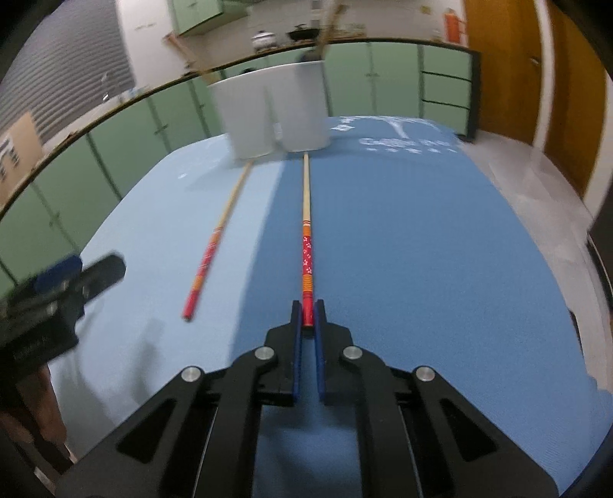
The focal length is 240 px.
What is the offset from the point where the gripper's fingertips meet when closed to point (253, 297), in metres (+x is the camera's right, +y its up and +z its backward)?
(-0.037, 0.006, -0.022)

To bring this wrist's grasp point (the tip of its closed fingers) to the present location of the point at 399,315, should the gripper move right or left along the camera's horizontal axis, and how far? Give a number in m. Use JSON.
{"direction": "right", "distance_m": 0.052}

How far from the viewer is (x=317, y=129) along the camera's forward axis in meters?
0.277

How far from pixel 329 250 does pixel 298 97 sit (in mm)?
200

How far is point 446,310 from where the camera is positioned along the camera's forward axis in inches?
4.75

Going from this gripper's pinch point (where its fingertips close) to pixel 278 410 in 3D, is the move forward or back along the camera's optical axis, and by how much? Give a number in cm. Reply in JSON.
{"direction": "back", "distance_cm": 3.1}

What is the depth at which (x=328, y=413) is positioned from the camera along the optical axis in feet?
0.312

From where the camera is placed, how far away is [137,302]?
0.161 metres

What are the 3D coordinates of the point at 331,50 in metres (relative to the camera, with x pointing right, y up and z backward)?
(0.177, 1.480, -1.261)

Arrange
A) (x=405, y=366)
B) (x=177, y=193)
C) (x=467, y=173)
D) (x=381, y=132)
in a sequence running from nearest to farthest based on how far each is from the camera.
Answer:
1. (x=405, y=366)
2. (x=467, y=173)
3. (x=177, y=193)
4. (x=381, y=132)

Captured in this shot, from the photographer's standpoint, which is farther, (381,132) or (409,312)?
(381,132)

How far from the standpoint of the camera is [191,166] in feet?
1.136

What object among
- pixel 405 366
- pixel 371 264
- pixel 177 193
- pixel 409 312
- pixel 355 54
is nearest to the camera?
pixel 405 366

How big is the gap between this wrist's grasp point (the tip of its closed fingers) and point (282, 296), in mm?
26

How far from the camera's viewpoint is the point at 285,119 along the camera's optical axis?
26.7 centimetres

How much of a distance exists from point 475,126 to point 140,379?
2.091m

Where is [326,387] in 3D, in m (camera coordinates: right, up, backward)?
(0.006, -0.043, -0.065)

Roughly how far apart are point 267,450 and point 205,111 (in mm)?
2133

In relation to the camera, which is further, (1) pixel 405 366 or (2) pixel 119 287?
(2) pixel 119 287

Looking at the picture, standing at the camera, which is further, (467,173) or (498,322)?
(467,173)

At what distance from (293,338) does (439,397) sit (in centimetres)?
5.8

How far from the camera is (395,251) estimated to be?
15.8cm

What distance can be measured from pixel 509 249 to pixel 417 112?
1.775 metres

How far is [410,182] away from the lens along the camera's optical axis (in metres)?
0.213

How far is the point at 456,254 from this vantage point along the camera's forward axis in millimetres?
147

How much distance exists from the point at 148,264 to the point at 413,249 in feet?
0.775

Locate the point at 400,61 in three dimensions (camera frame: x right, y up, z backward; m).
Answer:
(0.659, 1.336, -1.157)
